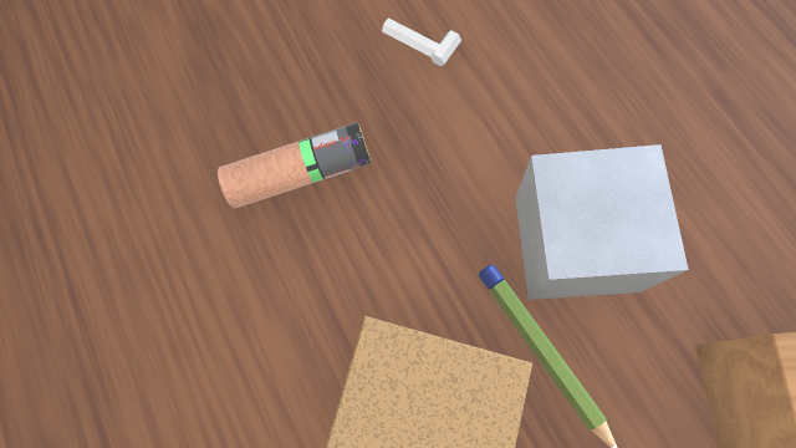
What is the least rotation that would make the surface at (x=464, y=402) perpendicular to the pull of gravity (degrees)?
0

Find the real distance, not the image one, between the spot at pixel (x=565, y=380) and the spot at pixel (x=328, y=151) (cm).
14.3

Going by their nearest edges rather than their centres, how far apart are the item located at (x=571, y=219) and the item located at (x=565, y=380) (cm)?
0.4

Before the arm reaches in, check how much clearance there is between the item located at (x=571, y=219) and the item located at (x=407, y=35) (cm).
7.9

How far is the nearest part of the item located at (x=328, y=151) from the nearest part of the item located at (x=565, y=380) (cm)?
7.3

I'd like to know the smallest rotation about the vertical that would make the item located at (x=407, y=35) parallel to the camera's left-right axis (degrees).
34

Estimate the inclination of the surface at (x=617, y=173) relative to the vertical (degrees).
90

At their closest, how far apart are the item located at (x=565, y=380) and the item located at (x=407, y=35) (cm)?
10.7

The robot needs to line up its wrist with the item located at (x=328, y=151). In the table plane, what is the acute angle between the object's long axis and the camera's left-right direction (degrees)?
18

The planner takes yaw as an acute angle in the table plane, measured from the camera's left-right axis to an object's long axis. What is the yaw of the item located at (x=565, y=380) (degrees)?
57

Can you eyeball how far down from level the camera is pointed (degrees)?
73

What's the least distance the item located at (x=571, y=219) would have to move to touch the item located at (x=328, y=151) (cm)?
7.0

